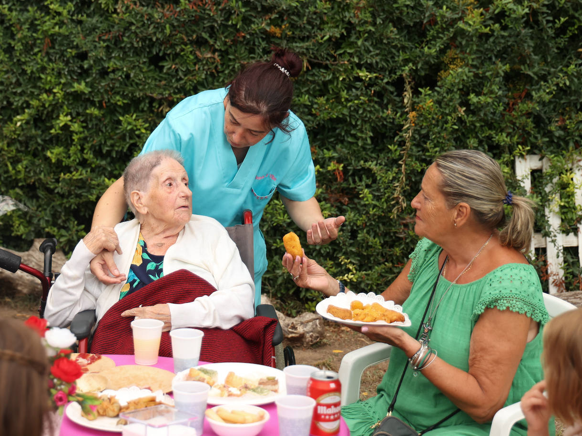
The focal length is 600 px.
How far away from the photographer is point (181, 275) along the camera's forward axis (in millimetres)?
2619

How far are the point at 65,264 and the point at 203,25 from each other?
2.66 metres

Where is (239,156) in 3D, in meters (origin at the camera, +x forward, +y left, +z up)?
(3.07, 0.26, 0.31)

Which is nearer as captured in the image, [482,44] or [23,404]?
[23,404]

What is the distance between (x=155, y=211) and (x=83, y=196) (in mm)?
2337

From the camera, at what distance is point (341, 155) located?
189 inches

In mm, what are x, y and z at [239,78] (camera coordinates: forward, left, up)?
(2759, 234, 639)

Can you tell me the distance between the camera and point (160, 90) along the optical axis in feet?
15.1

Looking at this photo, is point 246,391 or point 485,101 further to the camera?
point 485,101

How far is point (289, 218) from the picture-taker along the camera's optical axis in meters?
4.81

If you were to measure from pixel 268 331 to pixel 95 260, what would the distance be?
2.68 feet

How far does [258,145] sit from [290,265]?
0.67 meters

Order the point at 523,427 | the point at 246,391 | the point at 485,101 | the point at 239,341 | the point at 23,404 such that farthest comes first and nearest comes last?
1. the point at 485,101
2. the point at 239,341
3. the point at 523,427
4. the point at 246,391
5. the point at 23,404

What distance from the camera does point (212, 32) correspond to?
184 inches

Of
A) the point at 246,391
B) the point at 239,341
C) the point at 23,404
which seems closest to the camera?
the point at 23,404

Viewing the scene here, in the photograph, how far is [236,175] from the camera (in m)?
3.04

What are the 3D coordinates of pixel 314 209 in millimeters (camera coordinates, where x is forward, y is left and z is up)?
(3396, -135, 50)

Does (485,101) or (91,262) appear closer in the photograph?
(91,262)

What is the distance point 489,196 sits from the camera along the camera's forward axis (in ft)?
7.26

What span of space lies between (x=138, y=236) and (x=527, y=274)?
5.60 feet

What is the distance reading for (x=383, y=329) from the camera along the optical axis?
2.03 meters

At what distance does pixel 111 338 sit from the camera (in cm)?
243

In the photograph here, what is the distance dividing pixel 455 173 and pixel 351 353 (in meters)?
0.83
